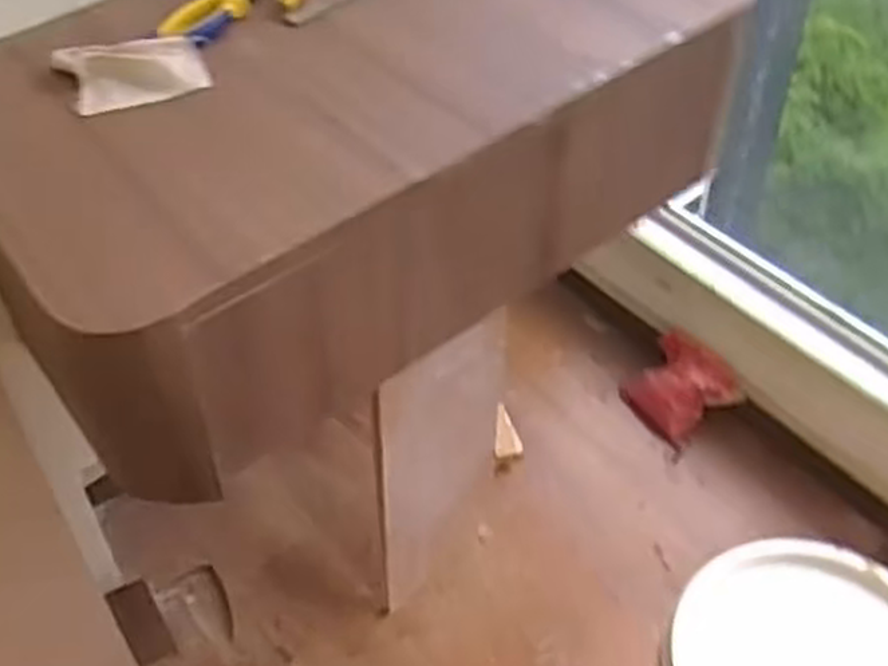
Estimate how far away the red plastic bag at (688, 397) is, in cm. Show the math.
Edge pixels: (664, 331), (733, 405)
True size ≈ 16.8 cm
Size in the image = √((733 - 664)² + (405 - 331)²) = 101 px
Focal length ≈ 1040 px
Depth = focal length × true size / size in the image = 1040 × 16.8 / 101 = 173.0 cm
